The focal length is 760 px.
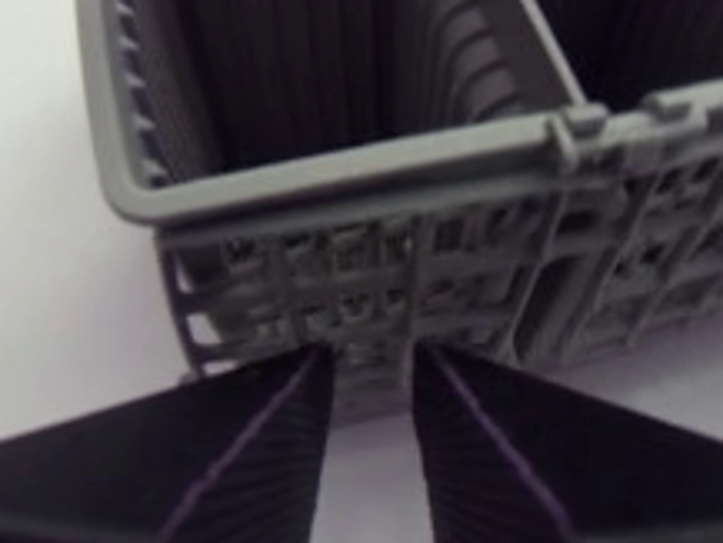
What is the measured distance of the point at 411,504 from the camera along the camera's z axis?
0.18 metres

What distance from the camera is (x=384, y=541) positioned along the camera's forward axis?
0.573 ft

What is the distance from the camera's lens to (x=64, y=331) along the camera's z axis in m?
0.20

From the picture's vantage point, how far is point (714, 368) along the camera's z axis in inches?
7.47

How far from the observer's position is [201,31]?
17.2cm

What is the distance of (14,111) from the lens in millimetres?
232

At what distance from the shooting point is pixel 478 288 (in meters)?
0.13

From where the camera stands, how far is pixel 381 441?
0.18 metres

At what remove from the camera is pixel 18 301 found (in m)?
0.20
